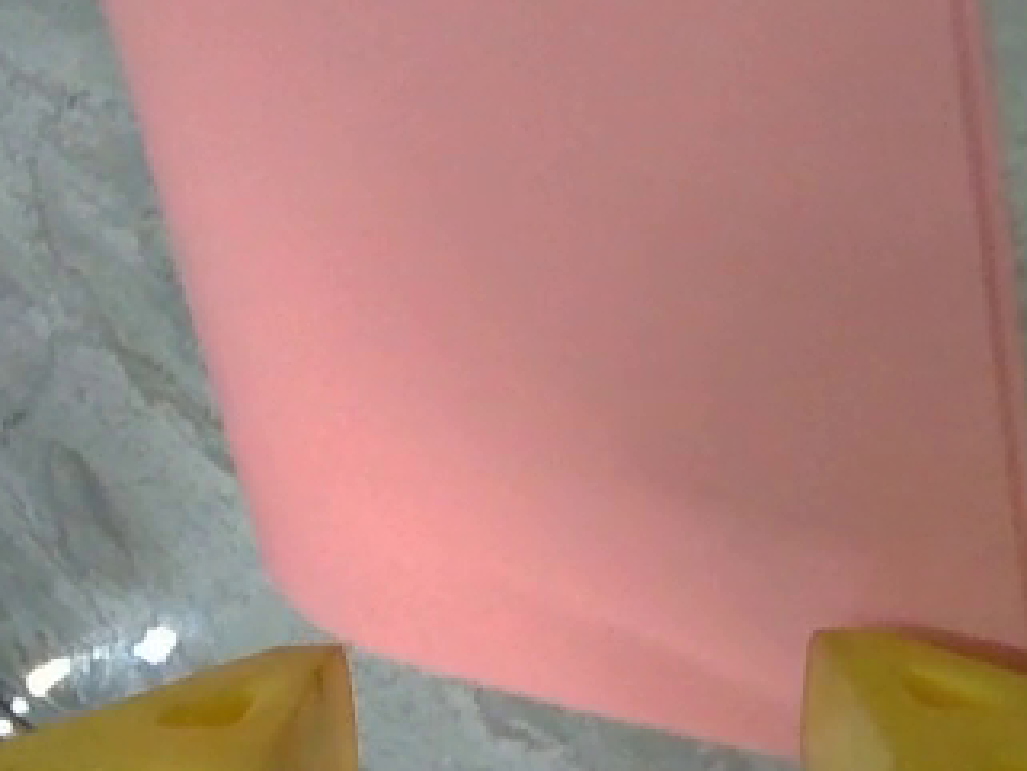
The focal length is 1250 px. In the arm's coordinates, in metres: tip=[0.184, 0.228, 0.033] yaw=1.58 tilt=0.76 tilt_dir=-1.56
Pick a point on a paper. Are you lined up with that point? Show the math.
Paper: pixel (535, 65)
Going straight down, the gripper lands at: (746, 559)
Error right in the image ~ -0.022 m
Error up in the image ~ 0.040 m
Image right, in the arm's axes = (cos(yaw), sin(yaw)) = (cos(1.58), sin(1.58)) = (-0.009, 1.000)
Image up, in the arm's axes = (-sin(yaw), cos(yaw)) = (-1.000, -0.009)
Move = error right * image right + error up * image up = -0.022 * (-0.009, 1.000) + 0.040 * (-1.000, -0.009) = (-0.040, -0.022) m
Goal = tip + move = (0.184, 0.228) + (-0.040, -0.022) = (0.144, 0.206) m
Length of the move = sqrt((-0.040)**2 + (-0.022)**2) = 0.046 m
Lined up (within 0.02 m)? 0.046 >= 0.02, so no
